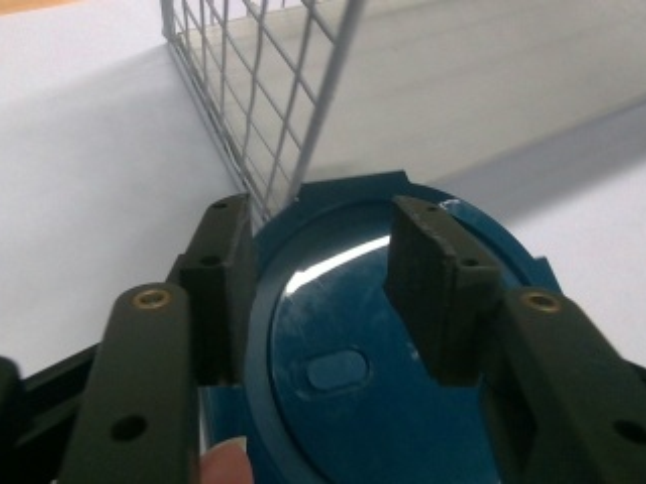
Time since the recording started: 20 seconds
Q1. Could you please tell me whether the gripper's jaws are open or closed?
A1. They are open.

Q2. Determine whether pixel [495, 291] is positioned at a distance of less than 5 centimetres from the camera. (yes/no)
A2. No.

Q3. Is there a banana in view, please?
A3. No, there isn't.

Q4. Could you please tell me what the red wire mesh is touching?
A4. The wire mesh is actually silvery grey rather than red, and its lower corner appears to meet the edge of the round blue object.

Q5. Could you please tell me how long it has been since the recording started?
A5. It has been 20 seconds since the recording started.

Q6. What's the z-distance of the blue lid @ [340, 333] from the camera? Round it.
A6. Close to 16 centimetres.

